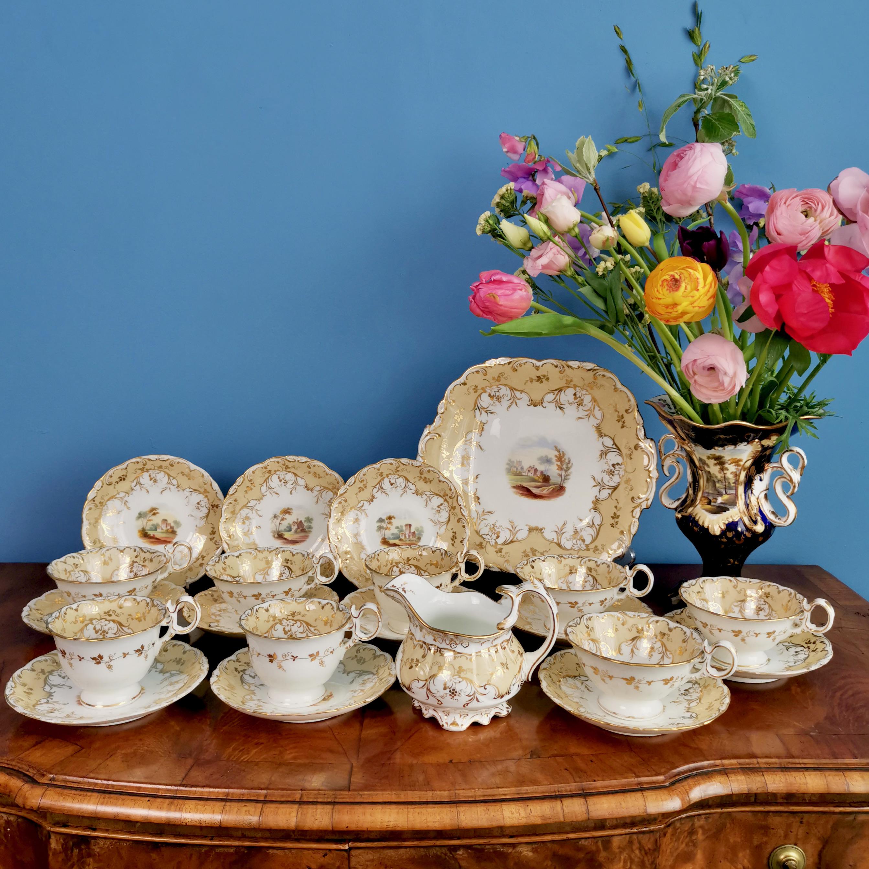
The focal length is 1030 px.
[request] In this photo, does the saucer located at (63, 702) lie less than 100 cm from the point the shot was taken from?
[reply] yes
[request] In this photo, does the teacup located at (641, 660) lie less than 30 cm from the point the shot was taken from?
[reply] no
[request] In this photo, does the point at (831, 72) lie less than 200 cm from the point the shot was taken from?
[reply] yes
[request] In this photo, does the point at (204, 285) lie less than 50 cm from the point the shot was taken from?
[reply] no
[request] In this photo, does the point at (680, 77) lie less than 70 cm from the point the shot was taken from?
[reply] no
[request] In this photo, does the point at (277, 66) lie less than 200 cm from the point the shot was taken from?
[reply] yes
